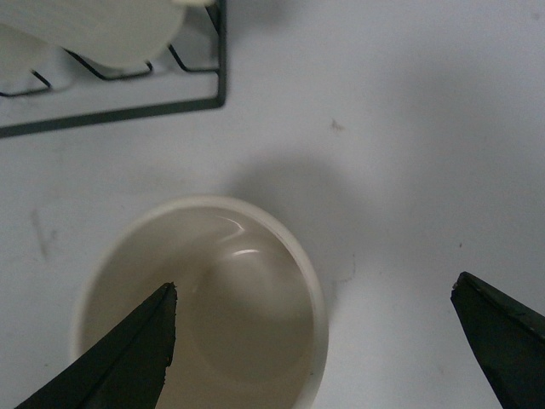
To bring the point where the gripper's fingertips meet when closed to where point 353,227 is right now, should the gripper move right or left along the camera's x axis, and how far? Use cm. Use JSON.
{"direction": "right", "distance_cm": 4.1}

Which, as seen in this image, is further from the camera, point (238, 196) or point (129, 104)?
point (129, 104)

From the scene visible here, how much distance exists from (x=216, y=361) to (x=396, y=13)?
26.0 centimetres

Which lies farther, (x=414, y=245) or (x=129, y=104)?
(x=129, y=104)

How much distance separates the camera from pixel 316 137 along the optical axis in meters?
0.22

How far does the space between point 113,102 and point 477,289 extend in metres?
0.26

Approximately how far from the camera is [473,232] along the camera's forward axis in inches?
7.54

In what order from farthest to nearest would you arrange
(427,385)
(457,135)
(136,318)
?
(457,135)
(427,385)
(136,318)

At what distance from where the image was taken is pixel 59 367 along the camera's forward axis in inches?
8.42

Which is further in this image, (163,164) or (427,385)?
(163,164)

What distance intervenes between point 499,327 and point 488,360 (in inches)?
0.45

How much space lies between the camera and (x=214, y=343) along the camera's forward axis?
0.651ft

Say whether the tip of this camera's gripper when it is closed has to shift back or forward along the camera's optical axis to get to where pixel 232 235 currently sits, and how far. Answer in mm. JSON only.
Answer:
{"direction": "forward", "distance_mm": 100}

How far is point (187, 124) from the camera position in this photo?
0.24 meters

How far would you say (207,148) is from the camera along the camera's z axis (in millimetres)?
235

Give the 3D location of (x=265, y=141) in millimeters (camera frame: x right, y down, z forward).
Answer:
(-5, -45, 229)

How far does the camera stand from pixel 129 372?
74mm

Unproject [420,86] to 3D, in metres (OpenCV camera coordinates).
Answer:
(0.096, -0.080, 0.220)

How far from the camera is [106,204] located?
23.7cm

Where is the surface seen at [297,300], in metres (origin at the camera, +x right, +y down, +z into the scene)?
(0.014, 0.053, 0.198)

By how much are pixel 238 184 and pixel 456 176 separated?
134 mm

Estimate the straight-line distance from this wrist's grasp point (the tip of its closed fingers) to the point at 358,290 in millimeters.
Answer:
105

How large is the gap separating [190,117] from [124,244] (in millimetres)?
131

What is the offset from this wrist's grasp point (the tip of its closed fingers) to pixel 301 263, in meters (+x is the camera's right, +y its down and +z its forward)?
(0.003, -0.001, 0.034)

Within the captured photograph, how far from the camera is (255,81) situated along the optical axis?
242mm

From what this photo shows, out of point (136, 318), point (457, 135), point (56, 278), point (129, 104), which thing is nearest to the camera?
point (136, 318)

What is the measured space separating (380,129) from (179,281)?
156 mm
